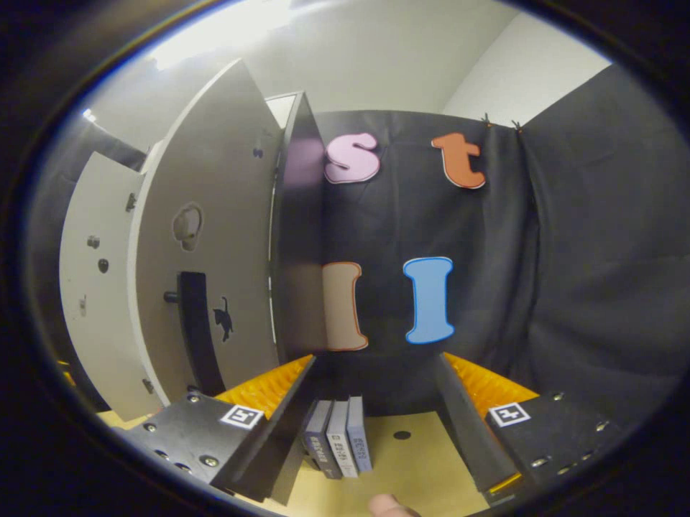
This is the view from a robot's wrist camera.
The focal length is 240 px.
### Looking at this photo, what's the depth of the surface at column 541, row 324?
approx. 55.1 cm

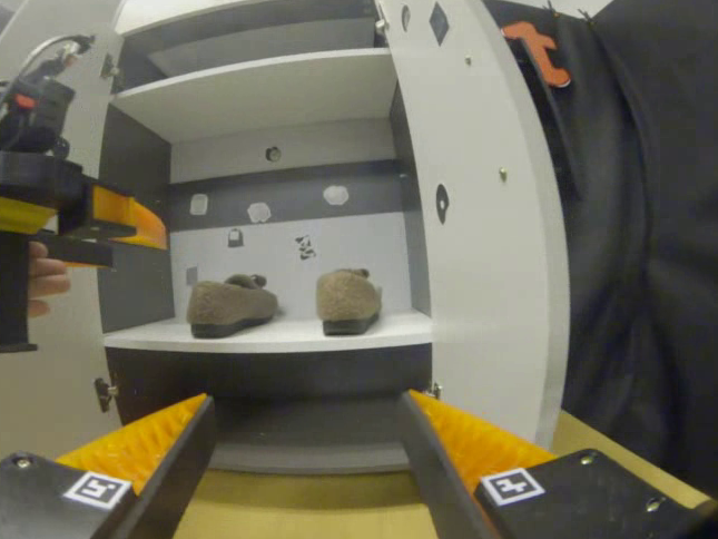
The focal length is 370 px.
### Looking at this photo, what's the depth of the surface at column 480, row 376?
approx. 26.9 cm

